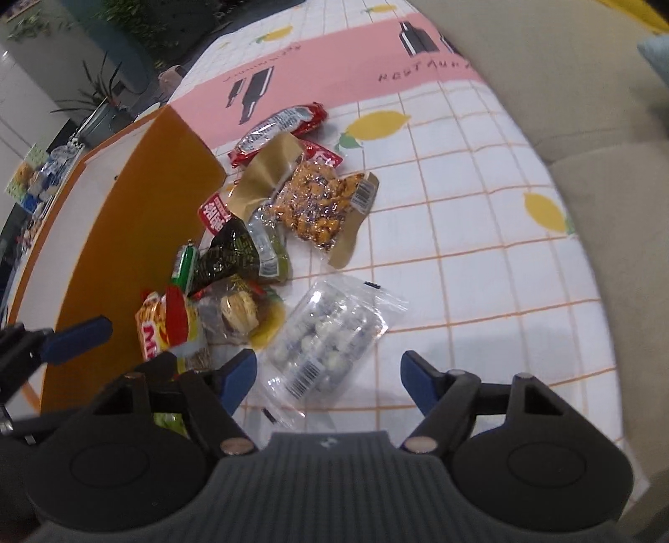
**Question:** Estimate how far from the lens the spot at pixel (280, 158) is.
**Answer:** In this image, the depth of the spot at pixel (280, 158) is roughly 25.1 centimetres.

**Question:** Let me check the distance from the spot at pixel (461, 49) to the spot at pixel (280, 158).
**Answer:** Taking depth into account, the spot at pixel (461, 49) and the spot at pixel (280, 158) are 32.1 centimetres apart.

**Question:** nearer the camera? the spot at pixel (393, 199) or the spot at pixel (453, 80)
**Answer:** In the depth comparison of the spot at pixel (393, 199) and the spot at pixel (453, 80), the closer one is the spot at pixel (393, 199).

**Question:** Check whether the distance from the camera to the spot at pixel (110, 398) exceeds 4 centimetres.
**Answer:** yes

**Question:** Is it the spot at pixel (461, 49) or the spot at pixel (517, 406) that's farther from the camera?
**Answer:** Between the spot at pixel (461, 49) and the spot at pixel (517, 406), the more distant from the lens is the spot at pixel (461, 49).

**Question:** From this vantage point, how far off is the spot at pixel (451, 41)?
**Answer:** The spot at pixel (451, 41) appears at a camera distance of 33.2 centimetres.

